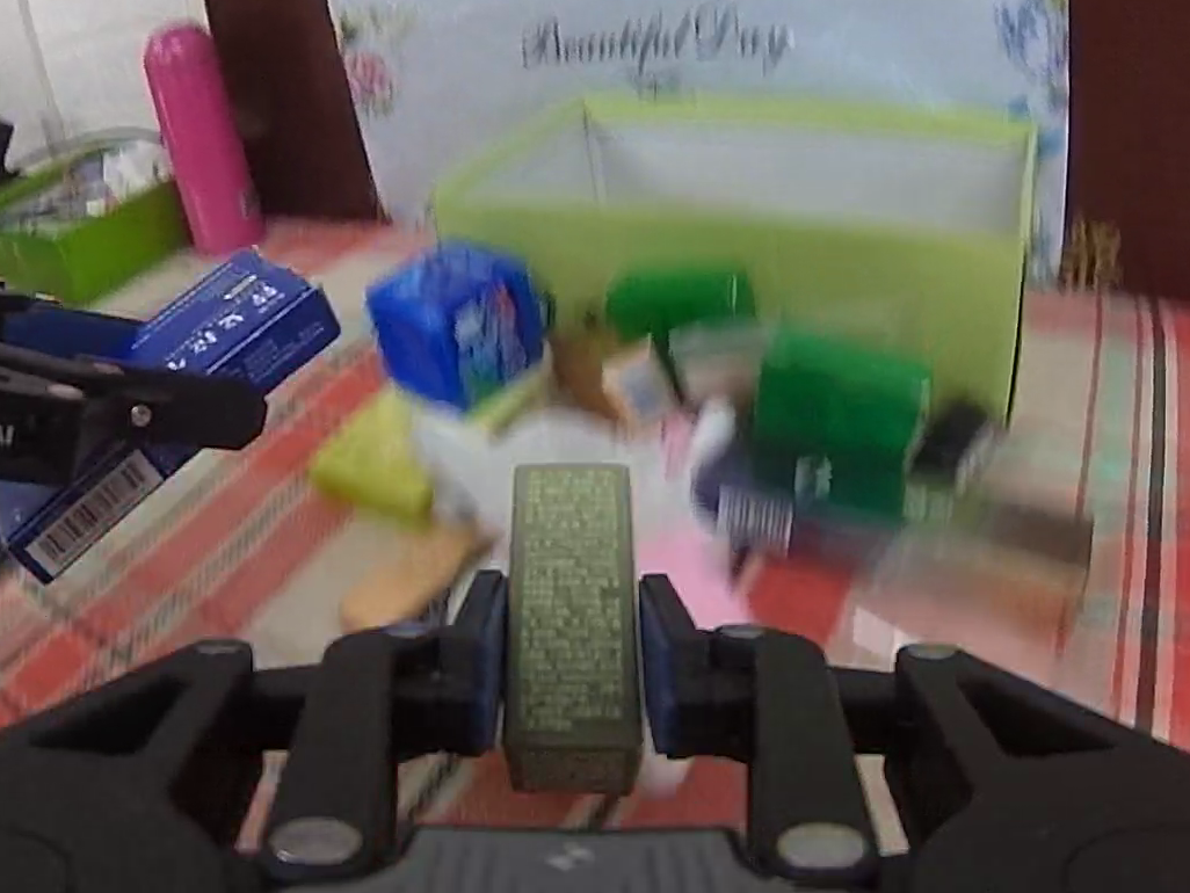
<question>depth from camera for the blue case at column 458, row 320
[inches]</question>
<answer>14.1</answer>
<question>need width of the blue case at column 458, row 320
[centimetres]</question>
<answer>7.8</answer>
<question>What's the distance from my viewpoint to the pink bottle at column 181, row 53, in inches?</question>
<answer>23.9</answer>
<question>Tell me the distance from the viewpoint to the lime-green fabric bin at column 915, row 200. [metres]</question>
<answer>0.447</answer>
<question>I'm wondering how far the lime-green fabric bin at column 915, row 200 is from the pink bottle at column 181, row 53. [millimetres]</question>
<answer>552</answer>
